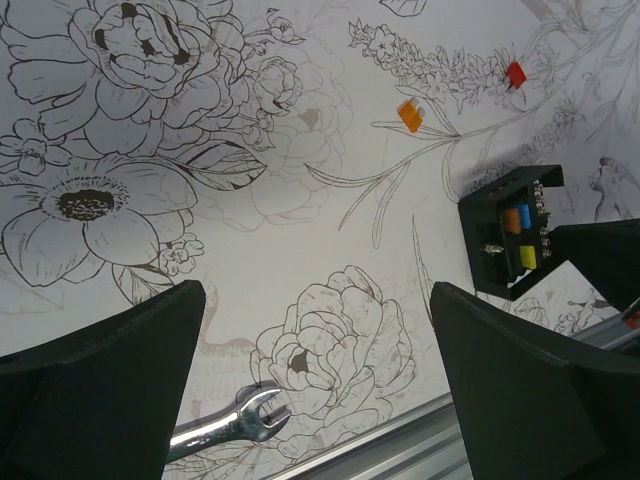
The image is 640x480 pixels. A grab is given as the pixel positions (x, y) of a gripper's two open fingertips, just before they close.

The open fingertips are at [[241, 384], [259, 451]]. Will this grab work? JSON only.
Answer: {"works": true}

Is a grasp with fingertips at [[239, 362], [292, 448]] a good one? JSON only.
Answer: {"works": true}

